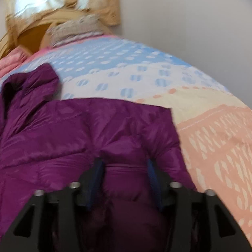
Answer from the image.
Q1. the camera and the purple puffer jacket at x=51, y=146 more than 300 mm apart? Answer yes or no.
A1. No.

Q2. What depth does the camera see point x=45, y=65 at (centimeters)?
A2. 24.0 cm.

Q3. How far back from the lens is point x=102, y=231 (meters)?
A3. 0.063 m.

